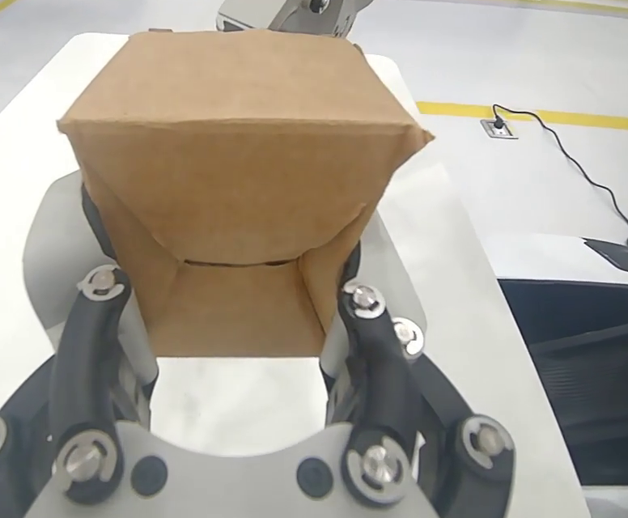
(1) Of pixel x=173, y=80 and pixel x=48, y=42, which is a longer way from the camera? Answer in a sentence.
Solution: Checking pixel x=173, y=80 against pixel x=48, y=42, the farther from the camera turns out to be pixel x=48, y=42.
(2) In this image, is the carton at x=239, y=149 over 0.03 m away from the camera?
Solution: Yes
(3) How much farther from the viewer is pixel x=496, y=34 than pixel x=298, y=108? Answer in a sentence.
Solution: From the camera, pixel x=496, y=34 is more distant than pixel x=298, y=108 by 2.243 m.
(4) Between pixel x=110, y=28 and pixel x=74, y=388, which is further from where the shot was taken? Answer in a sentence.
Solution: Of the two, pixel x=74, y=388 and pixel x=110, y=28, the farther is pixel x=110, y=28.
